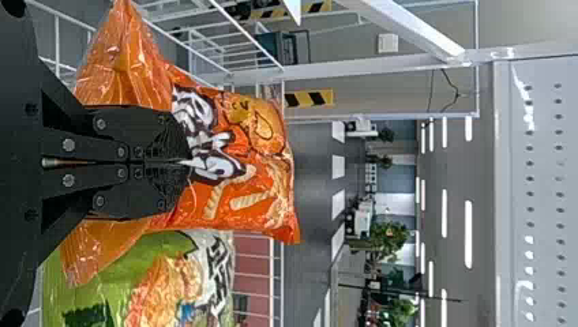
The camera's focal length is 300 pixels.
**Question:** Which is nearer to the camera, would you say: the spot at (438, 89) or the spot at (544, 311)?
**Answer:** The spot at (544, 311).

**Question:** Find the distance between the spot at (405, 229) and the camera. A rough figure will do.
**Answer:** 7.6 metres.

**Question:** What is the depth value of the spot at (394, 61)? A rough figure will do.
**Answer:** 0.3 metres.

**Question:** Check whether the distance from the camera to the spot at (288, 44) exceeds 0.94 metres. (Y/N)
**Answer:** Y.

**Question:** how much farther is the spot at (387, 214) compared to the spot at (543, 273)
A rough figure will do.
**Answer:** 7.5 metres.

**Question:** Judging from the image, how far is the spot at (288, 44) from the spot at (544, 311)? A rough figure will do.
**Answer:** 1.7 metres.

